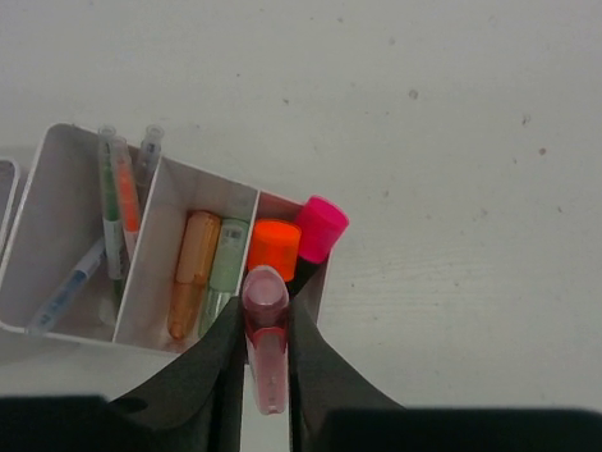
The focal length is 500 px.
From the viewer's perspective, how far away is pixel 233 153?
0.37m

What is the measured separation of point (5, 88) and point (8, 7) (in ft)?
0.22

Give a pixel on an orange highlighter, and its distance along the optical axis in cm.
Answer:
(192,274), 32.5 cm

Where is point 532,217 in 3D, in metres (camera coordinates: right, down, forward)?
(0.173, -0.006, 0.375)

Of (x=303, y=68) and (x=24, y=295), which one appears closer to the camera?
(x=24, y=295)

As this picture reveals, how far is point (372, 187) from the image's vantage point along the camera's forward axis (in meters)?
0.37

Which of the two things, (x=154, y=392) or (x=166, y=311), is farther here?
(x=166, y=311)

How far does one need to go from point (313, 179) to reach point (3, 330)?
0.22 m

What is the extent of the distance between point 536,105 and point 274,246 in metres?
0.26

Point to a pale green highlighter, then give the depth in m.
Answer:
(223, 278), 0.328 m

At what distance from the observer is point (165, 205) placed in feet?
0.90

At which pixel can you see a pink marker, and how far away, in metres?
[322,223], 0.270 metres

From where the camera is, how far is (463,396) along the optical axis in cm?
34.4

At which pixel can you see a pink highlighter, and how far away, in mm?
(266, 355), 148 mm

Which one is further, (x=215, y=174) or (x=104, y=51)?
(x=104, y=51)

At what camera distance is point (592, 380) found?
1.157 feet

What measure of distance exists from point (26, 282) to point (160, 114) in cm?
18.2

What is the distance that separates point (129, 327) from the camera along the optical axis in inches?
9.74

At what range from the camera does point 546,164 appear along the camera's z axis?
385 mm

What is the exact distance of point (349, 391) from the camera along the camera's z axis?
3.21 inches

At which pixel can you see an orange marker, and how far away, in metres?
(274, 243), 0.269 metres

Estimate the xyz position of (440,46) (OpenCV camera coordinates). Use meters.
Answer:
(0.109, -0.141, 0.399)
